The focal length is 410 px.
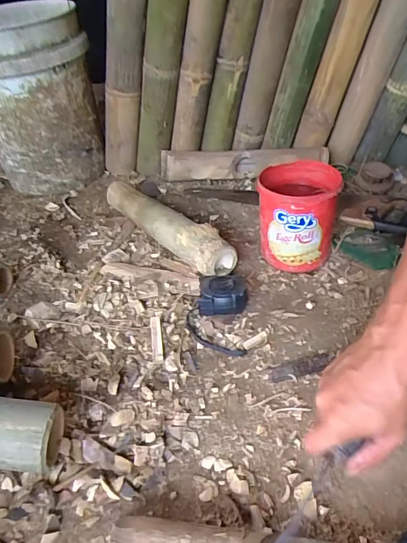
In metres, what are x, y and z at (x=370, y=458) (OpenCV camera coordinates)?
(0.146, 0.164, 0.362)

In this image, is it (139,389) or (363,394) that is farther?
(139,389)

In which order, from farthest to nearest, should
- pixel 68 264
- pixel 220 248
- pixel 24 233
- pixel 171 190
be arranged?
1. pixel 171 190
2. pixel 24 233
3. pixel 68 264
4. pixel 220 248

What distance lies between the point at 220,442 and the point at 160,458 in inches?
2.96

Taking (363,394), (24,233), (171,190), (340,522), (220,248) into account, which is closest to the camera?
(363,394)

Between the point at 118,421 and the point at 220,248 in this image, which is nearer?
the point at 118,421

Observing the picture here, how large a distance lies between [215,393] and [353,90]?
0.761 metres

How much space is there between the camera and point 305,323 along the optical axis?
0.657m

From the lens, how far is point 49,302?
27.48 inches

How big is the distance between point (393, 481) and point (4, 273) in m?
0.656

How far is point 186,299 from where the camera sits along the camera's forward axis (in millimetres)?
714

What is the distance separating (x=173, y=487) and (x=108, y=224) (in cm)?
57.4

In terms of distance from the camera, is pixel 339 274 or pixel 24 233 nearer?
pixel 339 274

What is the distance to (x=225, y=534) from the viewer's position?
396 millimetres

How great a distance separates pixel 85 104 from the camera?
0.935 m

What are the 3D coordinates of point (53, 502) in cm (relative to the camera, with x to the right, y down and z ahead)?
(-17.0, 26.1, 46.7)

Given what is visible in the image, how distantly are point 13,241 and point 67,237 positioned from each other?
0.115 metres

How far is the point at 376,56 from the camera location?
35.35 inches

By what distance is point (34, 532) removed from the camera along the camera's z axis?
44.5 centimetres

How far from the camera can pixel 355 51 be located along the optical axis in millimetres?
897

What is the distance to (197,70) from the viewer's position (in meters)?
0.880

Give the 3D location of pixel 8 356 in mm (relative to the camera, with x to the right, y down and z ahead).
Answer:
(-270, 118, 573)

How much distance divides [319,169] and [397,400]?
49.6cm
